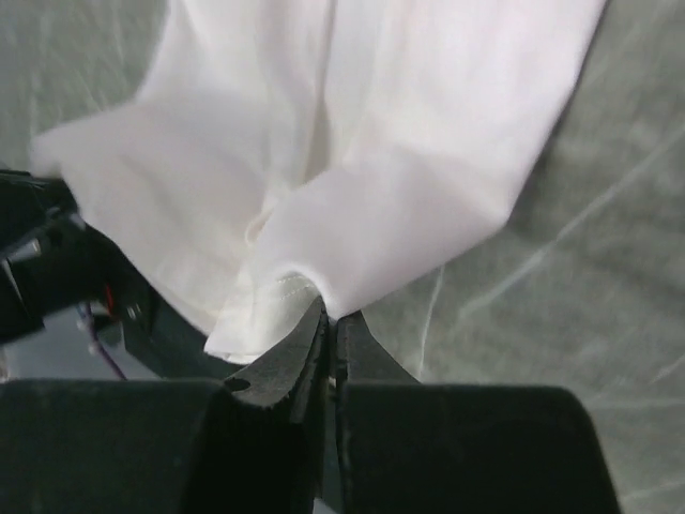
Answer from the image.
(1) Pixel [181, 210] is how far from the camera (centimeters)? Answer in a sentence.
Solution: From the viewpoint of this photo, pixel [181, 210] is 22.1 cm away.
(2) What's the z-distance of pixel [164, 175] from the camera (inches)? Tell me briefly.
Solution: Pixel [164, 175] appears at a camera distance of 8.6 in.
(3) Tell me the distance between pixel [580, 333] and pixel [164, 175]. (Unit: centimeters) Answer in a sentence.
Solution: Measured point to point, pixel [580, 333] and pixel [164, 175] are 22.6 cm apart.
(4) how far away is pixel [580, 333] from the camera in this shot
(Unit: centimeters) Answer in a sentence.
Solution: Seen from the camera, pixel [580, 333] lies at a depth of 20.6 cm.
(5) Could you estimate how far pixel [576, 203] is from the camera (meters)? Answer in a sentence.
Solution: Relative to the camera, pixel [576, 203] sits at a depth of 0.189 m.
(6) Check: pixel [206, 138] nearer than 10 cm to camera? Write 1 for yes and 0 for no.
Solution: 0
